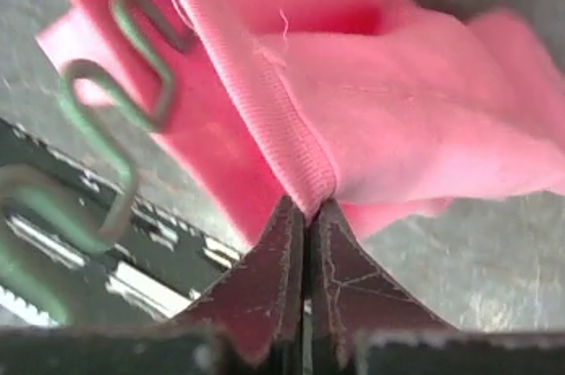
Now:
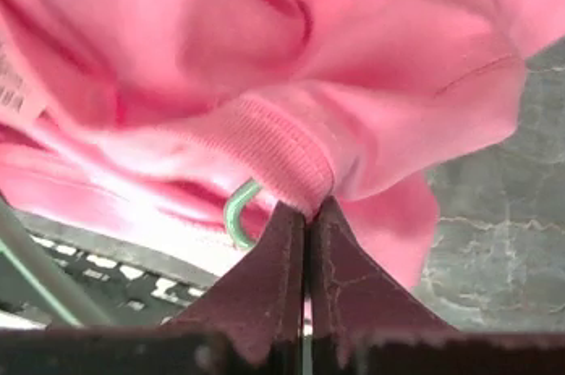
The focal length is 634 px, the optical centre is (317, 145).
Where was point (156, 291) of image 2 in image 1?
hidden
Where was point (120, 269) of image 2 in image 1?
hidden
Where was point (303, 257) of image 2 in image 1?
on the gripper
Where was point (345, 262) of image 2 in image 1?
on the gripper
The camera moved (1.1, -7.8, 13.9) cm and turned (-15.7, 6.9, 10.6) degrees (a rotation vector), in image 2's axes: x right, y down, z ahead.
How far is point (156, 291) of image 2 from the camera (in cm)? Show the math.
In image 1: hidden, so can't triangulate
Depth ≈ 29.1 cm
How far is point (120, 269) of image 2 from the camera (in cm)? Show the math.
In image 1: hidden, so can't triangulate
Depth ≈ 29.0 cm
